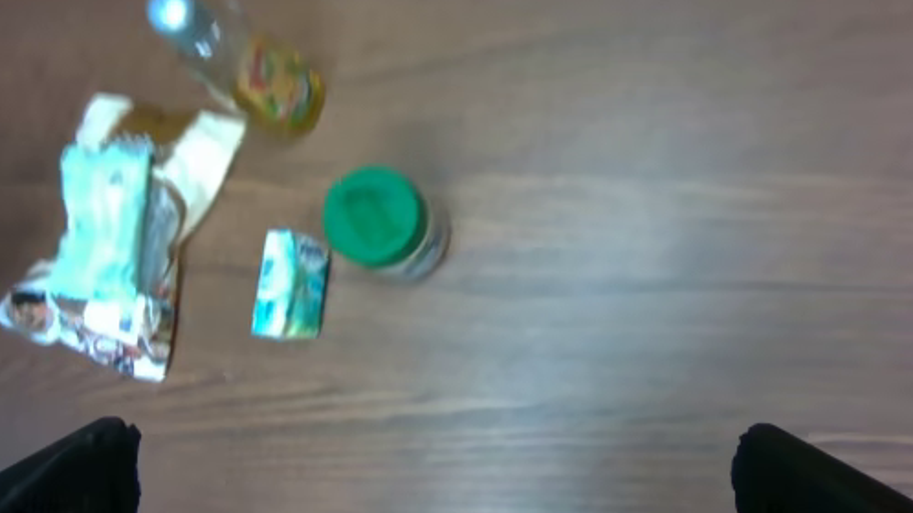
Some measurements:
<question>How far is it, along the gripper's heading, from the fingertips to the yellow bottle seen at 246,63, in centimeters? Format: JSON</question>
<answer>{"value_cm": 33.9}</answer>
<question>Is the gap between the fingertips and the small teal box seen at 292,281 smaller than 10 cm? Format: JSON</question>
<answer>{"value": false}</answer>
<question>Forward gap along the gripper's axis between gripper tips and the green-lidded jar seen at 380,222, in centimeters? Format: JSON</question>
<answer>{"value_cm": 27.8}</answer>
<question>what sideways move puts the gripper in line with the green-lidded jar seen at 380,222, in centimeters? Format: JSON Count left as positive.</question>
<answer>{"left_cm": 4.7}</answer>
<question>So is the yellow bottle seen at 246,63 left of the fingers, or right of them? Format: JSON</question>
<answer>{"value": "left"}</answer>
